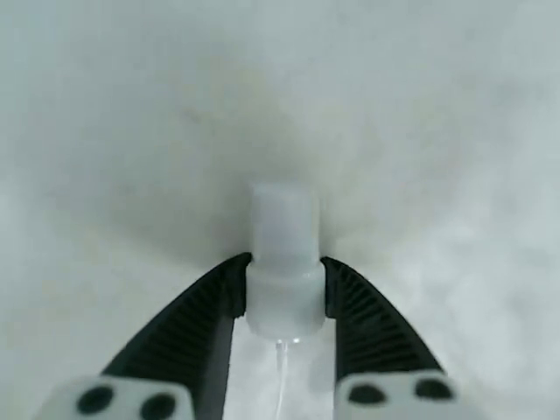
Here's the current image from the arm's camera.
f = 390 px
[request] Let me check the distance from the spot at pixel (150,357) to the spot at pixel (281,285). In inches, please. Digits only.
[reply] 1.6
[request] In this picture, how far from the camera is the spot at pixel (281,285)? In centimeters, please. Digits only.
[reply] 11.2
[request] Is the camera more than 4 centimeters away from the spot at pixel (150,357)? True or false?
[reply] True.
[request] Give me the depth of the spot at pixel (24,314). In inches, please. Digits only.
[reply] 5.0
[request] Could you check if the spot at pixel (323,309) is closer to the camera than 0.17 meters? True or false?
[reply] True.
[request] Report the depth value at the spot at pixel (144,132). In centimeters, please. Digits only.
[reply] 10.9
